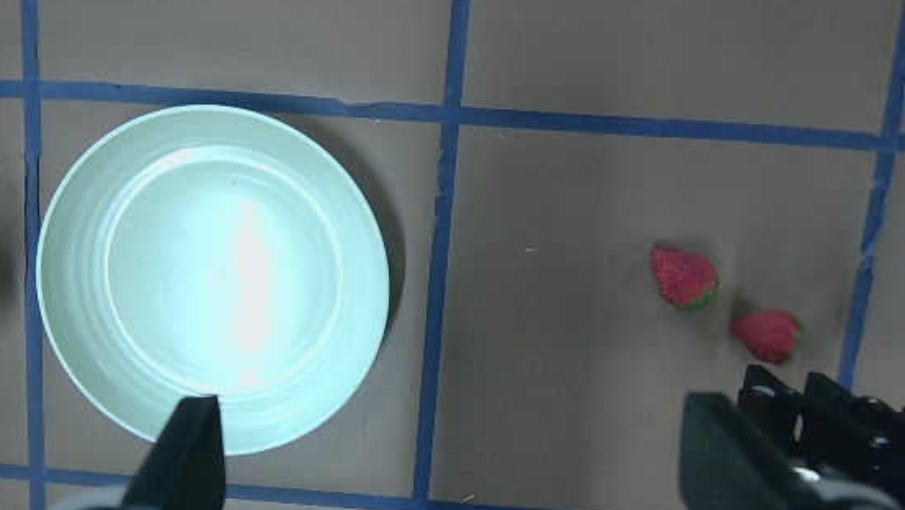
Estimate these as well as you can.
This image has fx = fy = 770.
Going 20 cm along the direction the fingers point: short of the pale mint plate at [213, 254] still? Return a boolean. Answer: True
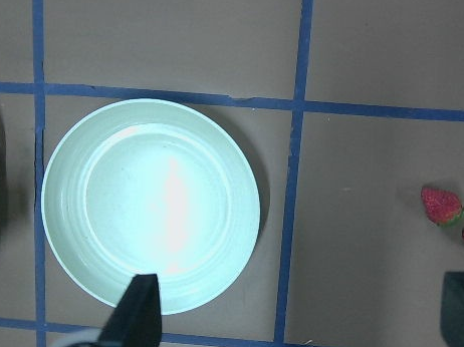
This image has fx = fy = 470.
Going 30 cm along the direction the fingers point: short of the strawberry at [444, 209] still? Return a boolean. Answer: False
